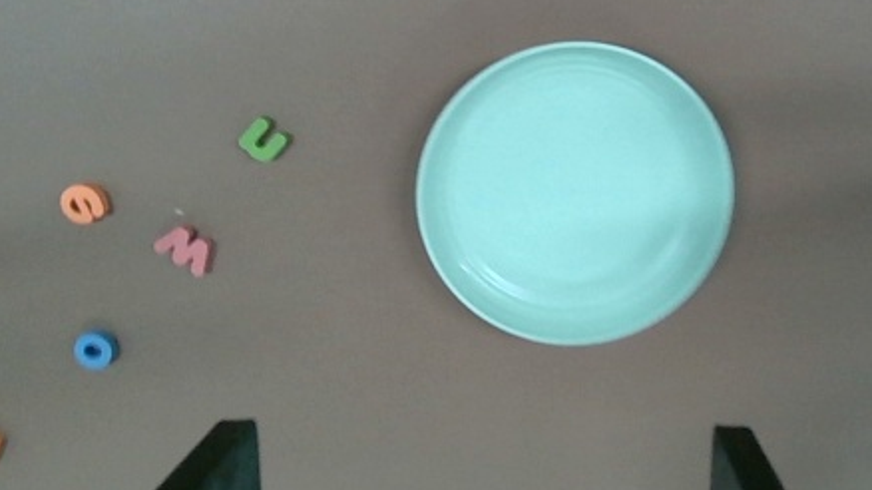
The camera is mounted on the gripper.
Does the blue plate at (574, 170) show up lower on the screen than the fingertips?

No.

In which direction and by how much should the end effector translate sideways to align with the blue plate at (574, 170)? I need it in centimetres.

About 3.5cm right, I think.

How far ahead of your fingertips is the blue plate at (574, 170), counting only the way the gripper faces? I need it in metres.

About 0.339m along the axis.

